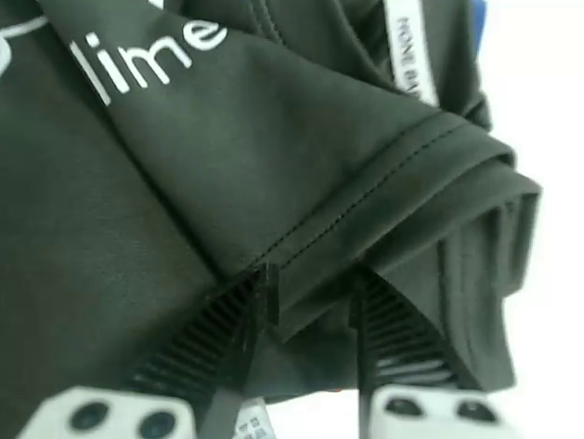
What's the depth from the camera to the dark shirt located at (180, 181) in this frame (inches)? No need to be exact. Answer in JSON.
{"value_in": 5}

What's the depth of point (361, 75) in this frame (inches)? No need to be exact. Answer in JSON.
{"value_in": 5}

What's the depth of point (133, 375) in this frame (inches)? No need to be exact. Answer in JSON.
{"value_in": 3}

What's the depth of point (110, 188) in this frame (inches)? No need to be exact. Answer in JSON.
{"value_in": 5}

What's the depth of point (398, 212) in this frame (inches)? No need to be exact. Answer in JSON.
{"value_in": 4}

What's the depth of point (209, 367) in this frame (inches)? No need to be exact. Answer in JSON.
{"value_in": 4}

